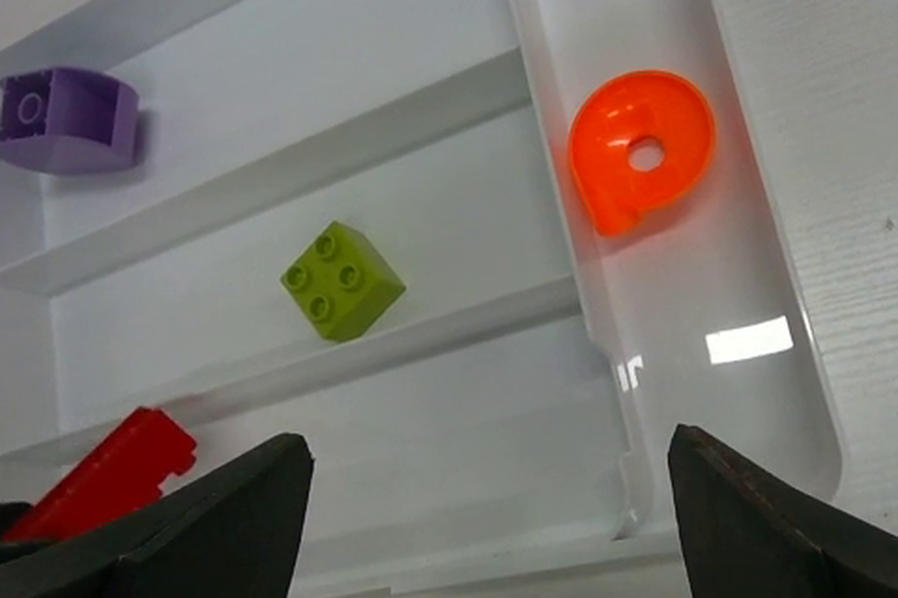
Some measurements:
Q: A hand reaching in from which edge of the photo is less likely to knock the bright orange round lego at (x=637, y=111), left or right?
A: left
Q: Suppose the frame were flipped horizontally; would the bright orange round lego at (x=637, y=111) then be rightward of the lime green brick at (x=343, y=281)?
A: no
